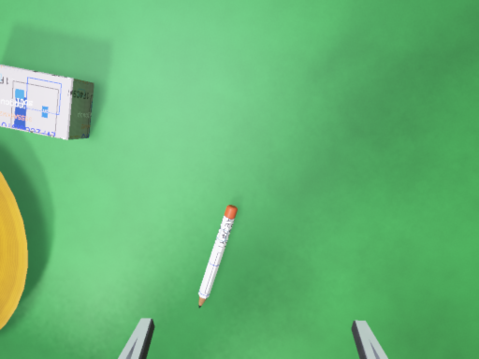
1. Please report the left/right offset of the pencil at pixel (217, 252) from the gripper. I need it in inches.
The sideways correction needed to align the end effector with the pencil at pixel (217, 252) is 0.9 inches to the left.
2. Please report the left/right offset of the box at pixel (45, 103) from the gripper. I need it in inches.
The sideways correction needed to align the end effector with the box at pixel (45, 103) is 5.3 inches to the left.
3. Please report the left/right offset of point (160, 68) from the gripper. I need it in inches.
The sideways correction needed to align the end effector with point (160, 68) is 2.5 inches to the left.
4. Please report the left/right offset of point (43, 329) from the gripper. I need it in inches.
The sideways correction needed to align the end effector with point (43, 329) is 6.8 inches to the left.
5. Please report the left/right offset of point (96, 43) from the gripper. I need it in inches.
The sideways correction needed to align the end effector with point (96, 43) is 4.3 inches to the left.
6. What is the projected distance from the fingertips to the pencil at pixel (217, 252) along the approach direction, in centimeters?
Depth-wise, along the approach, the pencil at pixel (217, 252) lies in front of the fingers by 8.9 centimeters.
